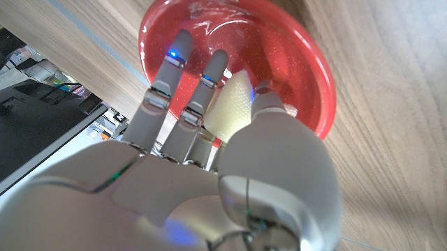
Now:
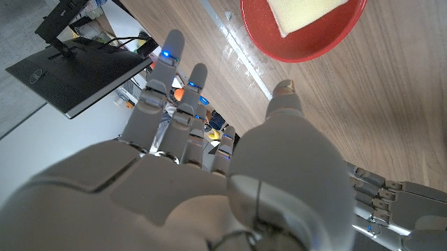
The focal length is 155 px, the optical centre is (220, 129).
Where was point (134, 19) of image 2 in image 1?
hidden
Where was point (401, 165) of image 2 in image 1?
[401, 241]
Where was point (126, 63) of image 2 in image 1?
[72, 115]
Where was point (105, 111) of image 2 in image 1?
[78, 145]
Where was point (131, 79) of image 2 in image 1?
[101, 116]
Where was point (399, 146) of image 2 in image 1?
[396, 227]
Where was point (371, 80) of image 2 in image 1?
[353, 169]
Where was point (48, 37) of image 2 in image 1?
out of view
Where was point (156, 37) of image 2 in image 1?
[96, 93]
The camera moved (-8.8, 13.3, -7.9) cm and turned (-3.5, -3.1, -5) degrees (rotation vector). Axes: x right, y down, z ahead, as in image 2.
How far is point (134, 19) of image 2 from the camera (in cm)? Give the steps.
Match in image 1: hidden, so can't triangulate
Estimated depth: about 74.6 cm
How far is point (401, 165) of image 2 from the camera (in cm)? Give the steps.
Match in image 1: (401, 241)
Lens distortion: small, but non-square pixels can throw off triangulation
Estimated depth: about 37.3 cm
